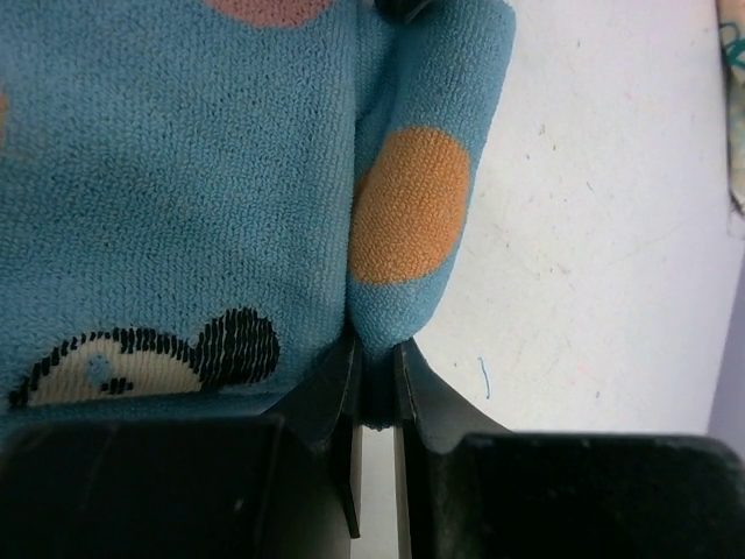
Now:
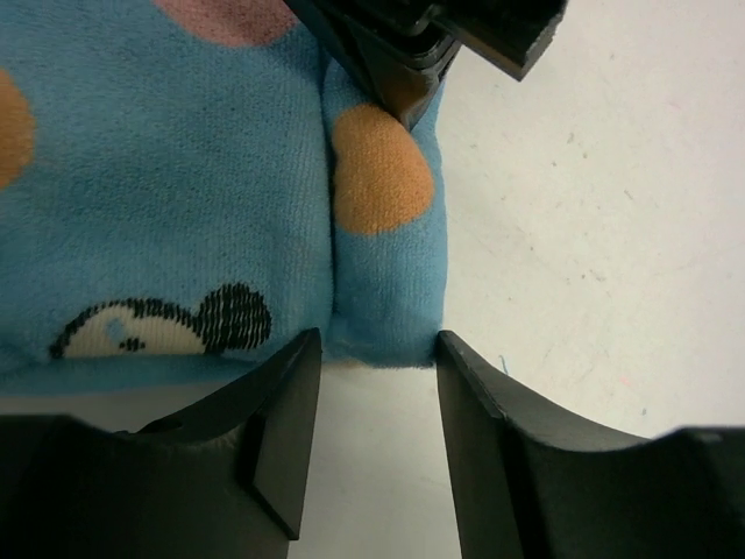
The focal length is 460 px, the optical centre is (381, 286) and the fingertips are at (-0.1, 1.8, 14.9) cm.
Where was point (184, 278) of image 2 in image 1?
[182, 303]
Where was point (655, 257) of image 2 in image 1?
[610, 247]
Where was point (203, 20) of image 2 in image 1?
out of view
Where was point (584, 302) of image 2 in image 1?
[552, 296]
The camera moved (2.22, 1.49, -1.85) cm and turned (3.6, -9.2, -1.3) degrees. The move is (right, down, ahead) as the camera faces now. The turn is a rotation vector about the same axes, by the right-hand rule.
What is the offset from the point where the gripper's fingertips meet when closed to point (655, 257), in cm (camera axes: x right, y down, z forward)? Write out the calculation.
Match in image 1: (610, 247)
Lens distortion: small
Without the rotation = (610, 247) rotated by (-3.6, 9.2, 1.3) degrees = (711, 280)
Disparity in x = 711 - 655 = 56 px
Pixels from centre = 711 - 381 = 330 px
Depth = (focal length * move right - pixels from centre * move ahead) / disparity = (460 * 2.22 - 330 * (-1.85)) / 56 = (1021.2 - (-610.5)) / 56 = 1631.7 / 56 = 29.1 cm
Right of the camera ≈ 17.6 cm
Down from the camera ≈ -1.9 cm
Offset = (right, down, depth) - fingertips = (17.6, -1.9, 29.1) - (-0.1, 1.8, 14.9) = (17.7, -3.7, 14.2) cm
Between the fingers? no
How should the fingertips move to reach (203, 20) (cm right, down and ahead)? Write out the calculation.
Match in image 1: out of view, so can't triangulate
Estimated depth ≈ 13.0 cm
Right of the camera = (x - centre x) * depth / focal length = (203 - 381) * 13.0 / 460 = -5.0 cm
Down from the camera = (y - centre y) * depth / focal length = (20 - 286) * 13.0 / 460 = -7.5 cm
Offset = (right, down, depth) - fingertips = (-5.0, -7.5, 13.0) - (-0.1, 1.8, 14.9) = (-4.9, -9.3, -1.9) cm
Between the fingers? no
